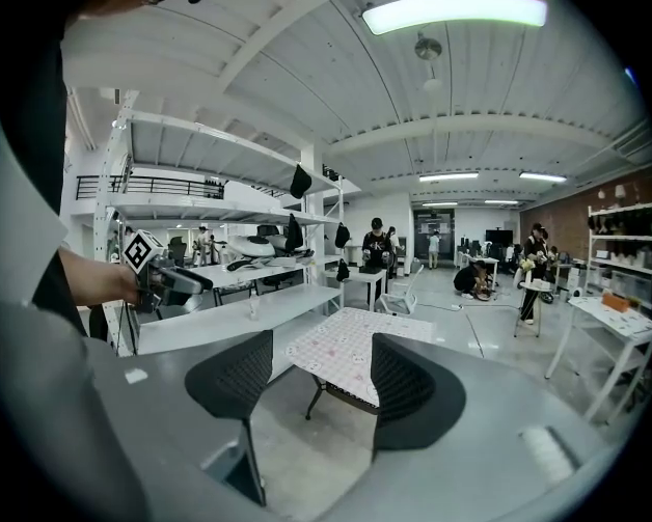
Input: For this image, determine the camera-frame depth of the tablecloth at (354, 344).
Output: 31.1in.
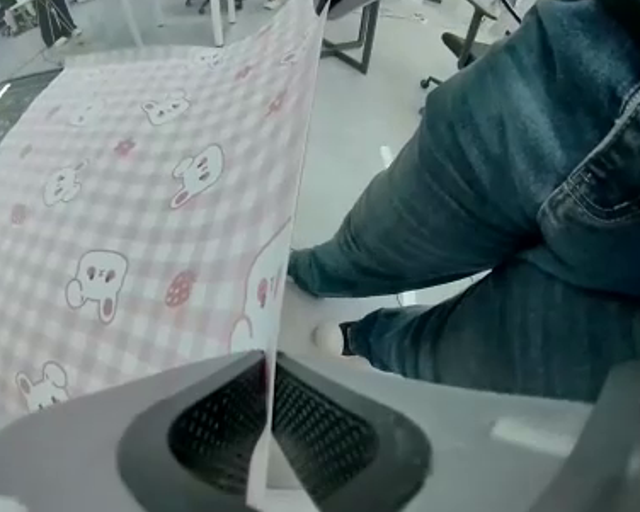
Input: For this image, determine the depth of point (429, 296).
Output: 43.7in.
